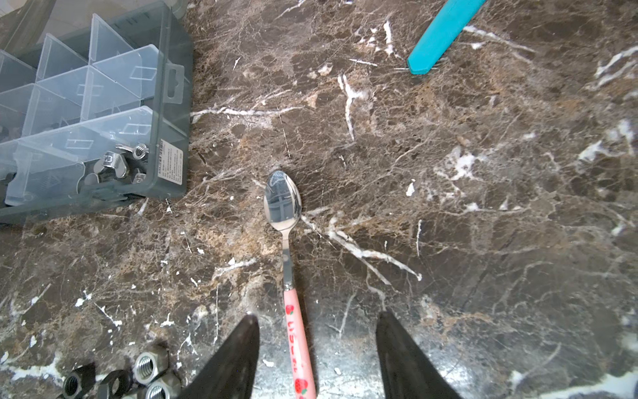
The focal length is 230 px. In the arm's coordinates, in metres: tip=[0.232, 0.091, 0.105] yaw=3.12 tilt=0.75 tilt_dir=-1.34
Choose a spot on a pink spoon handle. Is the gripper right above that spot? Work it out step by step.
Pink spoon handle: pixel (293, 328)
Spot straight below the gripper: (343, 293)
Offset right in the image ≈ -0.038 m
Offset up in the image ≈ -0.022 m
Image right, in the arm's axes = (cos(yaw), sin(yaw)) = (cos(3.12), sin(3.12)) = (-1.000, 0.022)
Image up, in the arm's axes = (-sin(yaw), cos(yaw)) = (-0.022, -1.000)
Move = offset right × image right + offset up × image up = -0.038 × (-1.000, 0.022) + (-0.022) × (-0.022, -1.000) = (0.038, 0.021) m
Goal = tip + move = (0.232, 0.091) + (0.038, 0.021) = (0.270, 0.112) m
Length of the move = √(0.038² + 0.021²) = 0.043 m
Lined up (within 0.02 m)? 0.043 ≥ 0.02, so no
